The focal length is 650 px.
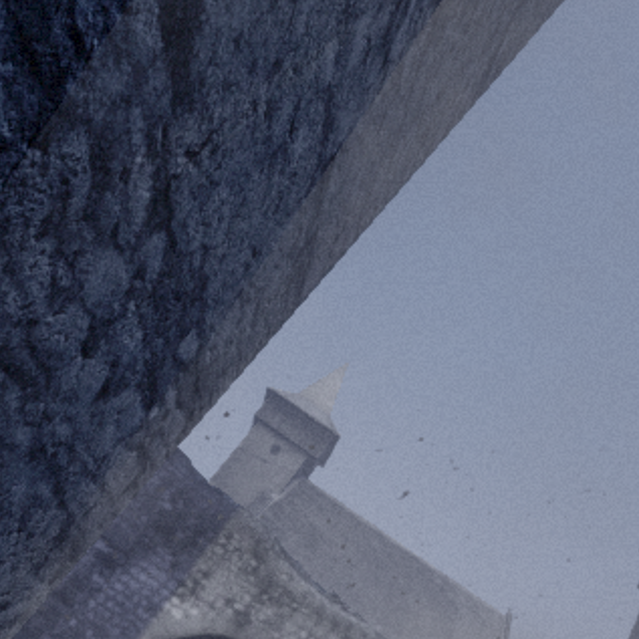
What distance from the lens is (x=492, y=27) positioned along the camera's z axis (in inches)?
168

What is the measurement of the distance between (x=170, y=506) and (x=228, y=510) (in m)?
0.79

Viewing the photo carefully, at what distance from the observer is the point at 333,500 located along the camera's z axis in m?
31.8

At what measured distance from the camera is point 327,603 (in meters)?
8.03

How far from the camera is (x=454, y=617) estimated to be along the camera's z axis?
2822cm

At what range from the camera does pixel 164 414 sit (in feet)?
9.67

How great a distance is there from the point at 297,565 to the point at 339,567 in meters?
20.6

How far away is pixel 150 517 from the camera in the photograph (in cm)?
841

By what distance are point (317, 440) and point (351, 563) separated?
628 cm

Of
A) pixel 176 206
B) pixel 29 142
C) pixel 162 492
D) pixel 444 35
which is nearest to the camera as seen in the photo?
pixel 29 142

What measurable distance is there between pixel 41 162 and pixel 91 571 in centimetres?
779

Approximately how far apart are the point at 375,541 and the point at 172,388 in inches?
1175

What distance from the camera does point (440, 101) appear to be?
418 centimetres

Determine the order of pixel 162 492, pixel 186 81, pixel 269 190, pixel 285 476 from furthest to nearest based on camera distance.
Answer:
pixel 285 476, pixel 162 492, pixel 269 190, pixel 186 81

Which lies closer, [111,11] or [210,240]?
[111,11]

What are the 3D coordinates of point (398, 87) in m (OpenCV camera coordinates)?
(0.38, -1.08, 3.26)

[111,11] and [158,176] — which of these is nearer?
[111,11]

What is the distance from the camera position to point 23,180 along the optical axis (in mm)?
1391

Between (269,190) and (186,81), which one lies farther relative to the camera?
(269,190)

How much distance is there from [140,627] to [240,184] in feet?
23.2

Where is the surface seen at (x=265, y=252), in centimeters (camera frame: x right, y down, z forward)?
(-24, -27, 292)

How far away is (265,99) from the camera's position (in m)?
2.13

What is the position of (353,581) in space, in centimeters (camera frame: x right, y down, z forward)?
(153, 1173, 2732)
